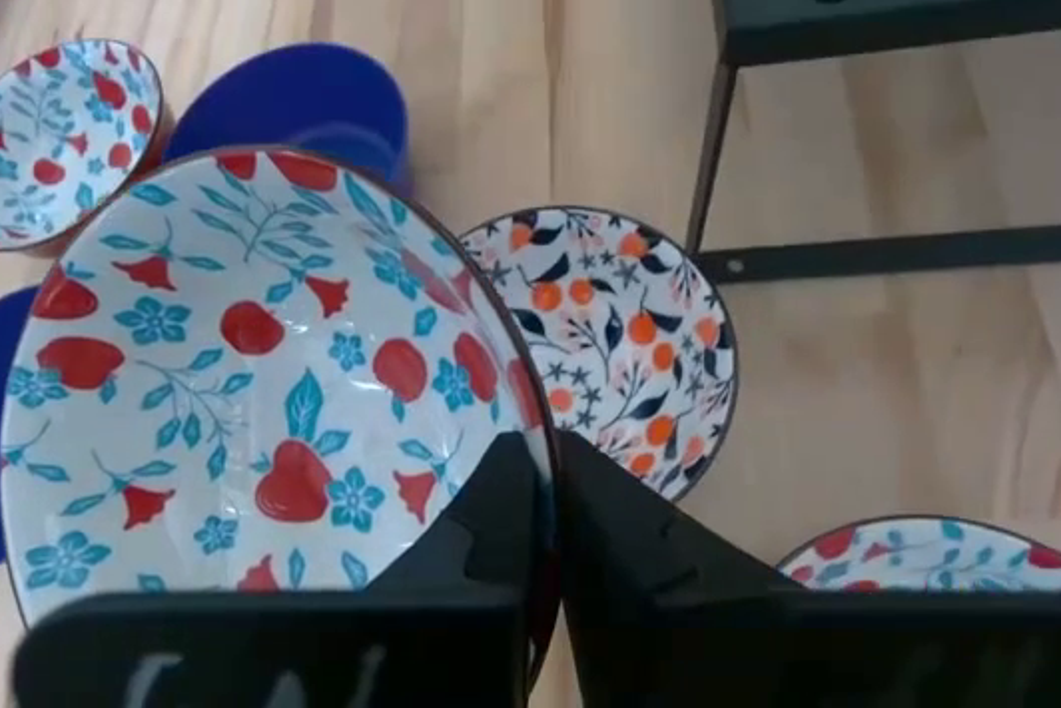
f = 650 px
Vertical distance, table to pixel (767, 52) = 5.1 inches
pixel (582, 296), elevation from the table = 0.8 inches
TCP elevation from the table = 5.8 inches
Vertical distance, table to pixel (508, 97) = 0.0 inches
